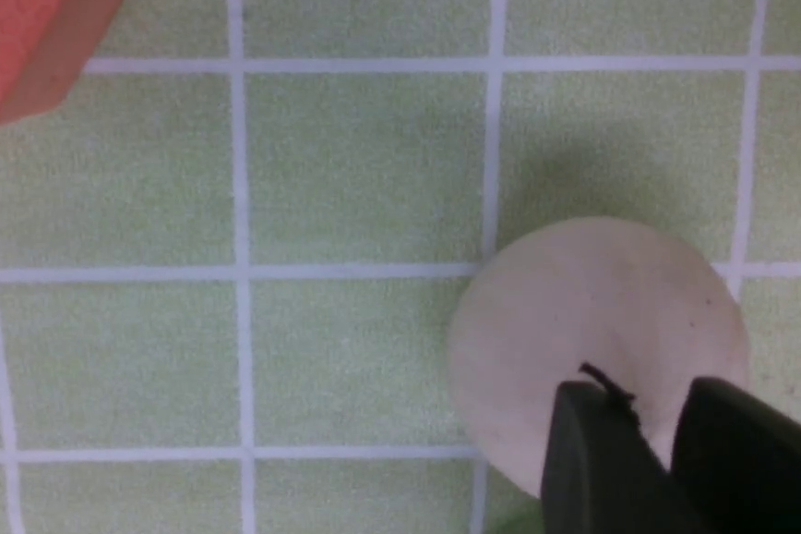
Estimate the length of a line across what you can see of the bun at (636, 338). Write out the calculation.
Physical size ≈ 4.7 cm
Edge pixels: (449, 381), (742, 315)
Apparent size = √((742 − 449)² + (381 − 315)²) = 300 px
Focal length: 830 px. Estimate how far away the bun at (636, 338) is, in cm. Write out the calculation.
Depth = focal length × physical size / apparent size = 830 × 4.7 / 300 = 13.0 cm
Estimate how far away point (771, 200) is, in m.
0.16
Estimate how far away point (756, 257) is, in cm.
16.2
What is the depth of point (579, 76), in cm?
15.3
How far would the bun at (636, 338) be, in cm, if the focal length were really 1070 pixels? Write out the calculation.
Depth = focal length × physical size / apparent size = 1070 × 4.7 / 300 = 16.8 cm
